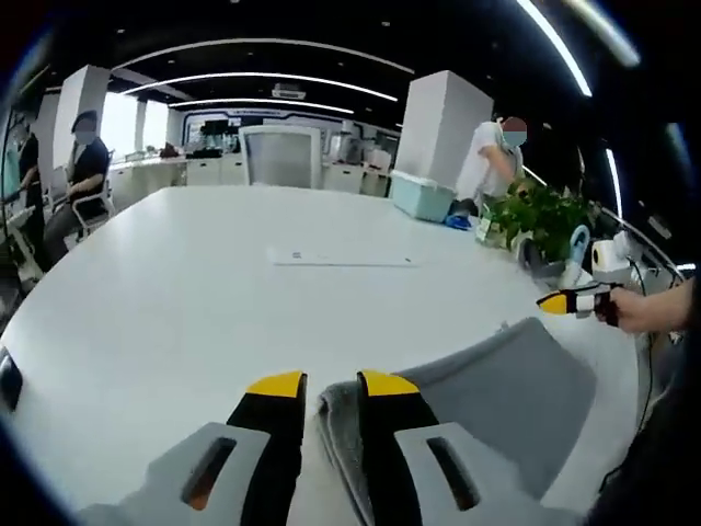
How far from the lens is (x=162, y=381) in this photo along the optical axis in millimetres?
129

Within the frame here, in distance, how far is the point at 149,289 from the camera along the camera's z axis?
0.22m

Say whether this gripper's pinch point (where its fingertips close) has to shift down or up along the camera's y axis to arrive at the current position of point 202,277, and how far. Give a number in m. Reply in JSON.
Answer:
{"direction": "up", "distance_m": 0.036}

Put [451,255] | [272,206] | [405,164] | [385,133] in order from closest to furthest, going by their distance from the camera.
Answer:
[451,255]
[272,206]
[405,164]
[385,133]

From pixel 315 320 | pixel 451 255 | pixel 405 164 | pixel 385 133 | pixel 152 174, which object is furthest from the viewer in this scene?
pixel 385 133

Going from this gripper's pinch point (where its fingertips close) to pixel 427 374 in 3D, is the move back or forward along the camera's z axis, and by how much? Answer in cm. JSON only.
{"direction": "forward", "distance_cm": 4.4}

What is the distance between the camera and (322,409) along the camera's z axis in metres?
0.14

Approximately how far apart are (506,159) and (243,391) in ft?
5.33

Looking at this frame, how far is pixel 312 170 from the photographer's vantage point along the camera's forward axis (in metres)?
0.97

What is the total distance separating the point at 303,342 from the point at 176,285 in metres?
0.18

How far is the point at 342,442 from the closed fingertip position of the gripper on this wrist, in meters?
0.06

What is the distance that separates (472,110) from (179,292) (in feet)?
12.84

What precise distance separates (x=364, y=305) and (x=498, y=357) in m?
0.18

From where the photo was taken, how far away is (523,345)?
217mm

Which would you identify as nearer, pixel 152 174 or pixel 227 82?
pixel 152 174

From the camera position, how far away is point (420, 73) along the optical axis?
2827 mm

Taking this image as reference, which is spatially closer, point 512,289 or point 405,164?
point 512,289

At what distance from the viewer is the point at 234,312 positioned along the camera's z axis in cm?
22.4

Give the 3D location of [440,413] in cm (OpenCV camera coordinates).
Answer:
(7.6, 11.1, 13.8)

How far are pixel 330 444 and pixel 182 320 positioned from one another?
0.600 ft

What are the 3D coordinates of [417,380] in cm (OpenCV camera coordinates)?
(6.1, 9.0, 16.1)

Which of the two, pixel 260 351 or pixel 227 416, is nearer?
pixel 227 416

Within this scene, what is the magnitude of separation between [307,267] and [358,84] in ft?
17.83

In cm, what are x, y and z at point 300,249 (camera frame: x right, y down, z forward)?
(-6.7, -2.8, 38.4)

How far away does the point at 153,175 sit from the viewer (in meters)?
1.98

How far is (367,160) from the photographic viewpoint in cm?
330.9

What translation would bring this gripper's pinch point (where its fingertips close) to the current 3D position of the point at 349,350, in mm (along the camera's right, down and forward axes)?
(11, 29, 86)
